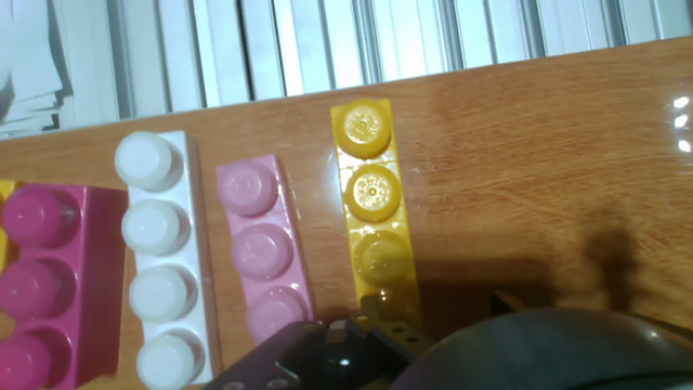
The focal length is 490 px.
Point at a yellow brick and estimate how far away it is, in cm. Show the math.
Pixel: (362, 118)
Opposite edges: (346, 219), (406, 210)
Size in the image = √((406 − 346)² + (219 − 210)²) = 61 px
Actual size ≈ 3.0 cm
Depth = focal length × actual size / size in the image = 490 × 3.0 / 61 = 24.1 cm
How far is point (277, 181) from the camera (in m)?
0.245
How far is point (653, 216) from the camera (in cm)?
26.0
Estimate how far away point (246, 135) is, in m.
0.267
